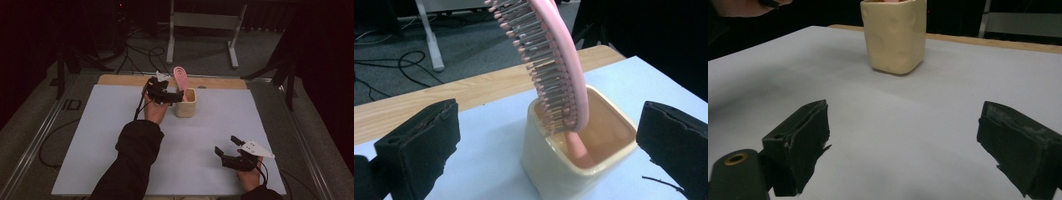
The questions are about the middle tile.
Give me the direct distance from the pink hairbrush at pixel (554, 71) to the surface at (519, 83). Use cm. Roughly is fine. 27
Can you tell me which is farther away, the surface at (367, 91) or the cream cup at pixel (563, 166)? surface at (367, 91)
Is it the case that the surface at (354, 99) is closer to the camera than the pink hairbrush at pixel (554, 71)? No.
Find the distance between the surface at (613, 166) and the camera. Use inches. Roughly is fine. 6
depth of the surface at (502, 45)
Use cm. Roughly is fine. 154
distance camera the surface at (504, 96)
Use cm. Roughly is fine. 34
